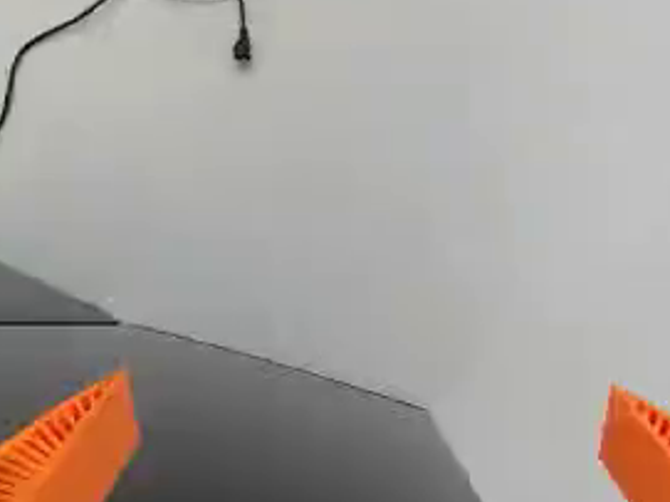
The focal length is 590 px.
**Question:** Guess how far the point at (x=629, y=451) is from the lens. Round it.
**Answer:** Somewhere near 16 centimeters.

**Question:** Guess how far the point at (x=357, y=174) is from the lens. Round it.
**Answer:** Somewhere near 95 centimeters.

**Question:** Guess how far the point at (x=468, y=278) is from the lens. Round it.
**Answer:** Somewhere near 92 centimeters.

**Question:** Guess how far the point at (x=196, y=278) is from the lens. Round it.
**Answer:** Somewhere near 95 centimeters.

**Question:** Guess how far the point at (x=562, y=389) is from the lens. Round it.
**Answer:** Somewhere near 89 centimeters.

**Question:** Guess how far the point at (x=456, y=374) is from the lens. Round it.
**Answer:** Somewhere near 90 centimeters.

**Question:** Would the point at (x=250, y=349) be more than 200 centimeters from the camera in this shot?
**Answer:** no

